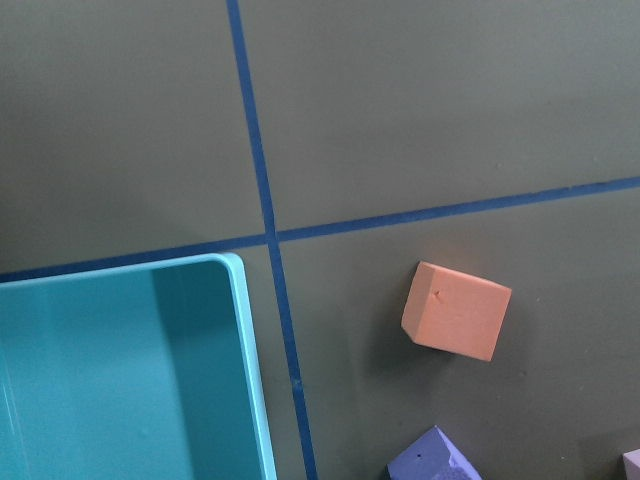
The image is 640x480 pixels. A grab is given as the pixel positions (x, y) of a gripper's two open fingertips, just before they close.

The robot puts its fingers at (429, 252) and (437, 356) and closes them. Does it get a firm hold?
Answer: Yes

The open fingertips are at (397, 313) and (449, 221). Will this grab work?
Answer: No

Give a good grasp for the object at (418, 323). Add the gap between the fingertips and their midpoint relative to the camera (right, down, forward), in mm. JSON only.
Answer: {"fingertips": [[432, 351], [472, 263]], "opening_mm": 82, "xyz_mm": [111, 54, 392]}

